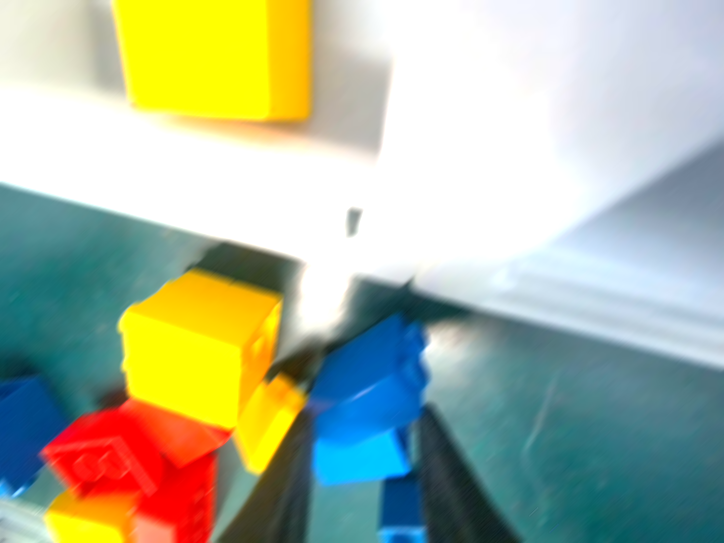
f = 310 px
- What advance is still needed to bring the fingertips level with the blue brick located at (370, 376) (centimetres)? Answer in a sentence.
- Counting only the direction the gripper points, the blue brick located at (370, 376) is ahead of the jaw tips by 0.7cm.
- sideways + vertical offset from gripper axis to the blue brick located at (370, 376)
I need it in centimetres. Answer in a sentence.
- The alignment correction needed for the blue brick located at (370, 376) in the gripper's frame is 0.5cm right and 1.3cm up.
